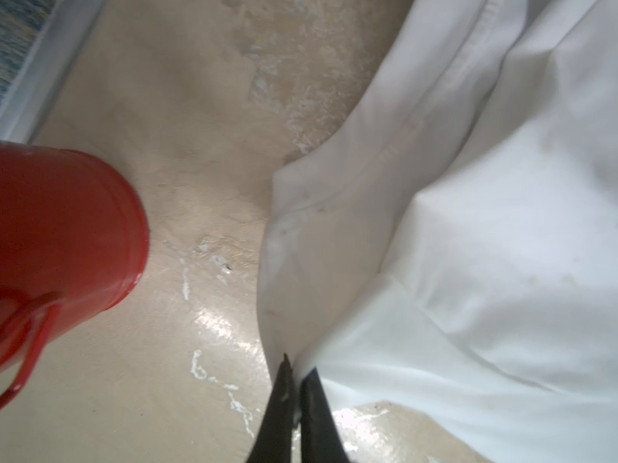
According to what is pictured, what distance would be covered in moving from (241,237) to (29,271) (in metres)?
0.089

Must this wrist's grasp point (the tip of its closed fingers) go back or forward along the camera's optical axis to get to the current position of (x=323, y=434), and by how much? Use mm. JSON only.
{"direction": "back", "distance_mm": 32}

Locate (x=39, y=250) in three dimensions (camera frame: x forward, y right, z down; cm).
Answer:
(8.4, -9.2, 0.6)

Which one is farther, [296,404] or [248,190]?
[248,190]

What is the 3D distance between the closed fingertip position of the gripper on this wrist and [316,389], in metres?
0.019

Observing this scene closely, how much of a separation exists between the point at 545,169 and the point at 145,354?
228 millimetres

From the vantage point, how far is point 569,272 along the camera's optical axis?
0.125 meters

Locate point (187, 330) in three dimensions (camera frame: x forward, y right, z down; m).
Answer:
(0.160, -0.076, 0.057)

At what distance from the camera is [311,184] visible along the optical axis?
0.472 ft

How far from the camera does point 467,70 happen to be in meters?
0.126

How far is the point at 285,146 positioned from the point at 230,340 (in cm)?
11.6

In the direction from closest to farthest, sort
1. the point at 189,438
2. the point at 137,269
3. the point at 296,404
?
the point at 296,404, the point at 137,269, the point at 189,438

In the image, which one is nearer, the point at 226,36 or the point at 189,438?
the point at 226,36

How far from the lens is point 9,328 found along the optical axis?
72mm

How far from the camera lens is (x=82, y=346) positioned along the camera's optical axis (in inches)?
6.23

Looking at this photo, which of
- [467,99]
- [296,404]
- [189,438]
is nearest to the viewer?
[296,404]

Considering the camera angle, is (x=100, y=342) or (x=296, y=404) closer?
(x=296, y=404)

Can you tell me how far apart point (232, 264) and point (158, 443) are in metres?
0.125

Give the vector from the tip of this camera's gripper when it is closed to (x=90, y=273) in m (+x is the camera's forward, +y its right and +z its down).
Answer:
(0.012, -0.089, -0.031)

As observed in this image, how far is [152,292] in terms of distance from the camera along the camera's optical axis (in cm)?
15.6

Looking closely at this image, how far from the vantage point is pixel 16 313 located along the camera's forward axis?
0.075m

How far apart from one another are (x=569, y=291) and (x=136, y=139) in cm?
23.4

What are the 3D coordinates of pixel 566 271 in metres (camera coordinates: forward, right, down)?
(0.124, 0.117, 0.017)

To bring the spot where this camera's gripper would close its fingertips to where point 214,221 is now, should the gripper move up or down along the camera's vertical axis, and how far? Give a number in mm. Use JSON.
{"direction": "up", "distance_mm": 54}

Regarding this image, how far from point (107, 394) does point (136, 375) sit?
2.3 cm

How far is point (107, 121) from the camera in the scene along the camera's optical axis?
0.142 meters

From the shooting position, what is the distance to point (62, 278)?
92mm
